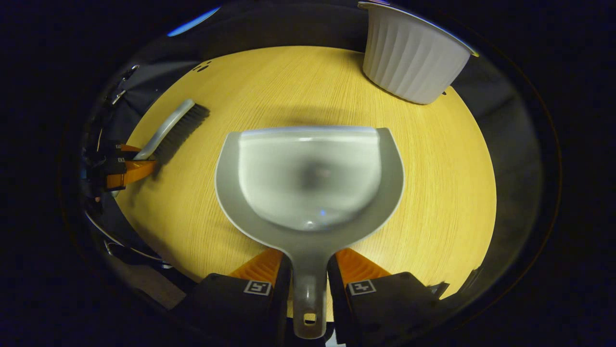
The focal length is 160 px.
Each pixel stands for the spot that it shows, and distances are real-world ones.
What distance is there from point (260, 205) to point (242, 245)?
0.207ft

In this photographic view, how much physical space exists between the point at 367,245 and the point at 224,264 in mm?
182

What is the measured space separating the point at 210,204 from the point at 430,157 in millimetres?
338

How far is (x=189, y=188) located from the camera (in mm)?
182

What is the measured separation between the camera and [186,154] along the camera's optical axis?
0.20 m

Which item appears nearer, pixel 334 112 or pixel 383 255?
pixel 383 255

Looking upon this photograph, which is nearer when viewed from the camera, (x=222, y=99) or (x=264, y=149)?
(x=264, y=149)

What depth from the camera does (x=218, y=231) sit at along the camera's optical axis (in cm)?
16.3

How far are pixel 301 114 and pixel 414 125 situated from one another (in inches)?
7.64

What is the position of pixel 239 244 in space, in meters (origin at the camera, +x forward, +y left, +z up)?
(0.158, 0.084, -0.092)

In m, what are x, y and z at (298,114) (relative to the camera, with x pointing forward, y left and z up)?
(0.215, 0.016, 0.107)

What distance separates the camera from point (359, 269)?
0.279ft

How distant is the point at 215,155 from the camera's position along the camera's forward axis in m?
0.20

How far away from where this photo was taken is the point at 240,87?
0.25 meters

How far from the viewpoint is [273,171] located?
0.17 m

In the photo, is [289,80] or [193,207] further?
[289,80]

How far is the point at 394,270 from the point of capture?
14.1cm
